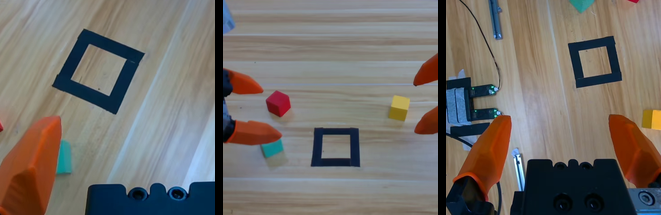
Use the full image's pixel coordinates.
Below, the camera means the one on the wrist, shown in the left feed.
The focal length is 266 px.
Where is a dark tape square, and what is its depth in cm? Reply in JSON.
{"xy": [99, 70], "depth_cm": 38.7}
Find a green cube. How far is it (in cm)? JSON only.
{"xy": [64, 157], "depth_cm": 33.6}
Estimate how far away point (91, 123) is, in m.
0.367
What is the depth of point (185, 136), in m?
0.358
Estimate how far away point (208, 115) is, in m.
0.364
